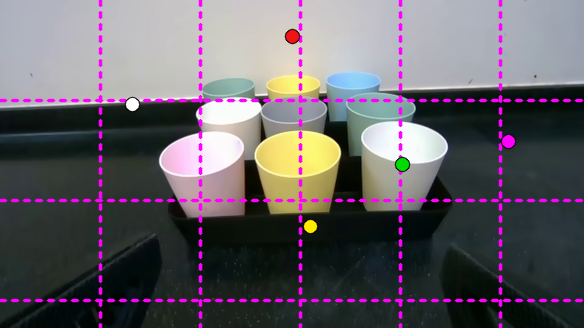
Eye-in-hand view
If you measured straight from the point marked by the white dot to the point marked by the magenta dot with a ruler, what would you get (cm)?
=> roughly 58.3cm
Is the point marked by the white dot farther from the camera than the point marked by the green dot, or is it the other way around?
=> The point marked by the white dot is further.
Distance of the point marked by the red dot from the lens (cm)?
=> The depth is 43.5cm.
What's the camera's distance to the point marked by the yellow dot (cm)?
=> The point marked by the yellow dot sits about 26.5cm away.
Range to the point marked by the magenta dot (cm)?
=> Estimated at 42.1cm.
